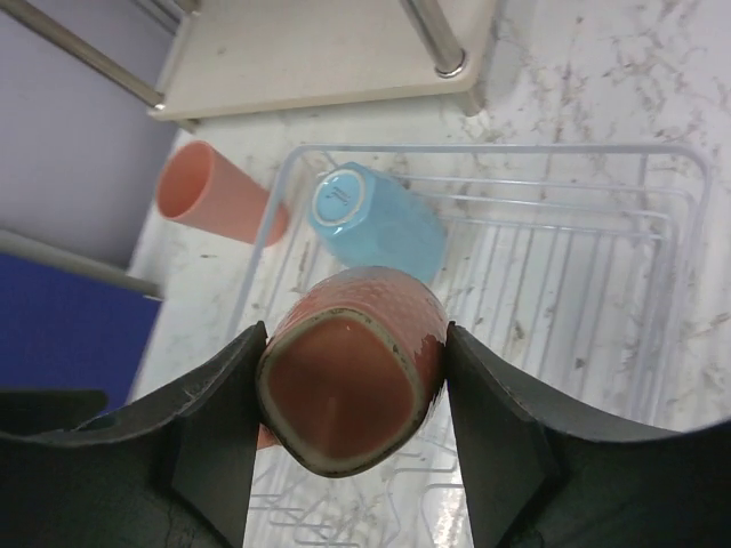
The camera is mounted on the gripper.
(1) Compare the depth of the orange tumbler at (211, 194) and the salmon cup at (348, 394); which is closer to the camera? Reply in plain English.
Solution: Pretty sure it's the salmon cup.
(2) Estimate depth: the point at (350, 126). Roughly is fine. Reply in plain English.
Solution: Close to 52 cm.
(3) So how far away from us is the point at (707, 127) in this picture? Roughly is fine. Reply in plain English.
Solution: Approximately 33 cm.
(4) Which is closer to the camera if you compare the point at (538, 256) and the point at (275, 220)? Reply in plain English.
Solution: It looks like the point at (538, 256) is nearer.
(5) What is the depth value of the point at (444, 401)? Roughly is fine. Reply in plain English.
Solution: The camera is 38 cm from the point at (444, 401).
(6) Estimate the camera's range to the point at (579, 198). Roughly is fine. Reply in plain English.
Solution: Roughly 37 cm from the viewpoint.
